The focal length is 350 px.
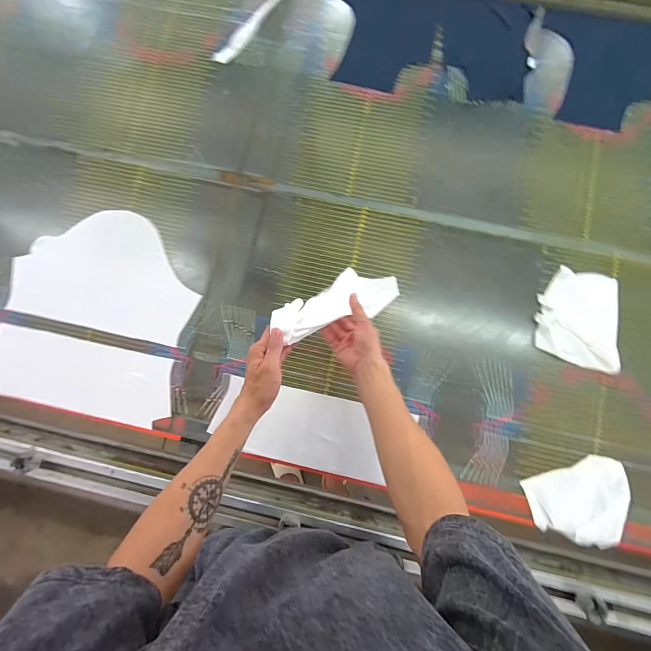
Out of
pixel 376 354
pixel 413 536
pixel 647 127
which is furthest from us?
pixel 647 127

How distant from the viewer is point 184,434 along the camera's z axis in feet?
2.253

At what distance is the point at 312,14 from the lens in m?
0.823

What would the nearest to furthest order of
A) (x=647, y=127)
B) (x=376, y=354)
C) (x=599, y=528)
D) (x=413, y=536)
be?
(x=413, y=536) < (x=376, y=354) < (x=599, y=528) < (x=647, y=127)

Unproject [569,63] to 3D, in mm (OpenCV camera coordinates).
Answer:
(526, -566, 754)

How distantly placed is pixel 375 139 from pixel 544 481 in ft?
2.484

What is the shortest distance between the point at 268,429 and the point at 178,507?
9.71 inches

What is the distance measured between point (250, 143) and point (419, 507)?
2.544 ft

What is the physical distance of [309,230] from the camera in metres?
0.744

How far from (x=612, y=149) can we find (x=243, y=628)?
0.978 meters

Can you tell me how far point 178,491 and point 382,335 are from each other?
43.5 centimetres

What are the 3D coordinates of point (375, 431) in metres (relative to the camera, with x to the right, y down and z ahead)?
(0.074, 0.157, 0.517)

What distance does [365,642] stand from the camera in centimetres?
24.5

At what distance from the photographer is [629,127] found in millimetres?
754

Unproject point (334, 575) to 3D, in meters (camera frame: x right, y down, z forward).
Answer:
(0.009, 0.252, 0.352)

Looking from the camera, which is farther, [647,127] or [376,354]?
[647,127]

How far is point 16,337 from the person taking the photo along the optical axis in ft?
2.393

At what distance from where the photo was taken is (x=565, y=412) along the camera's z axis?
2.198 ft

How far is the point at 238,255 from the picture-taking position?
2.443ft

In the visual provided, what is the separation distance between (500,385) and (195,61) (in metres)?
0.985

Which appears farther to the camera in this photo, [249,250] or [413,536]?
[249,250]

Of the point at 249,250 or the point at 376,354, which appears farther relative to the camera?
the point at 249,250

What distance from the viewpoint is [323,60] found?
0.811 meters
